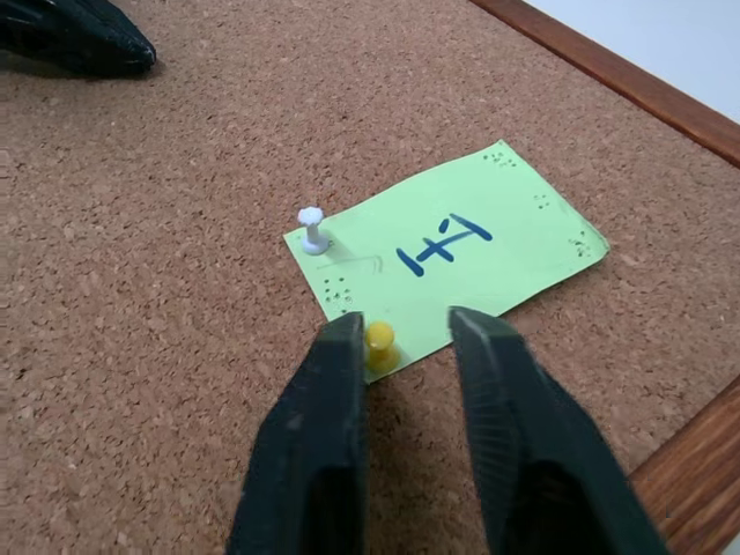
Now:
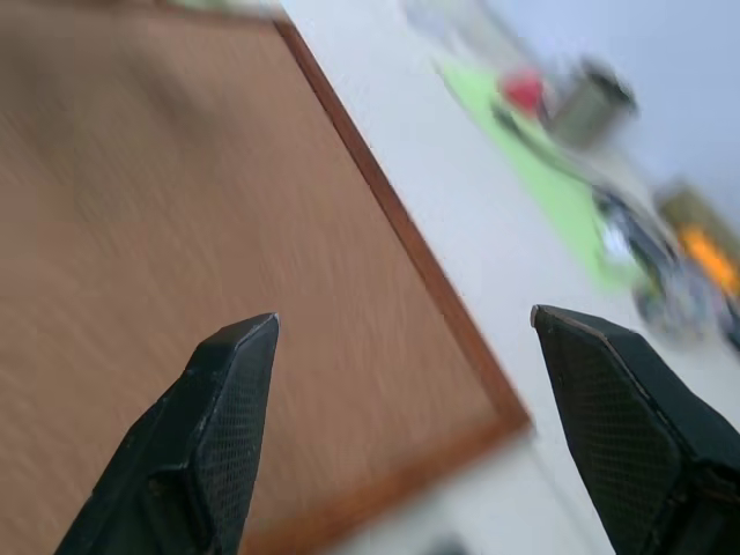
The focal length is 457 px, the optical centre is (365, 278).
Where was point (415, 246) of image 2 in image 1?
[585, 58]
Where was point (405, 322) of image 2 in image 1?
[617, 161]
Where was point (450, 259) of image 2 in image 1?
[647, 63]
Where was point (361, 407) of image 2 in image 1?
[600, 310]
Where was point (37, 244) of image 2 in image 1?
[27, 193]
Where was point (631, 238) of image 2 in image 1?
out of view
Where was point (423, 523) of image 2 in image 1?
out of view
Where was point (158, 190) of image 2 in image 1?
[182, 86]
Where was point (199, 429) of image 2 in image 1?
on the gripper
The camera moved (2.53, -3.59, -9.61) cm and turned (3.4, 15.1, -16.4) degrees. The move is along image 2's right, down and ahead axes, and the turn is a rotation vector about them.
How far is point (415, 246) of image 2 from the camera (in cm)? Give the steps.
In image 1: (585, 58)
Lens distortion: small
Without the rotation = (585, 58) rotated by (-3.4, -15.1, 16.4) degrees = (491, 156)
Shift in y = 156 - 246 = -90 px
Pixels from centre = 156 - 278 = -122 px
Depth = (focal length * move down - pixels from centre * move ahead) / shift = (457 * (-3.59) - (-122) * (-9.61)) / (-90) = (-1640.63 - 1172.42) / (-90) = -2813.05 / (-90) = 31.3 cm
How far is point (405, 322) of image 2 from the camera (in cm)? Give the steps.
In image 1: (617, 161)
Lens distortion: small
Without the rotation = (617, 161) rotated by (-3.4, -15.1, 16.4) degrees = (493, 251)
Shift in x = 493 - 405 = 88 px
Pixels from centre = 493 - 365 = 128 px
Depth = (focal length * move right - pixels from centre * move ahead) / shift = (457 * 2.53 - 128 * (-9.61)) / 88 = (1156.21 - (-1230.08)) / 88 = 2386.29 / 88 = 27.1 cm
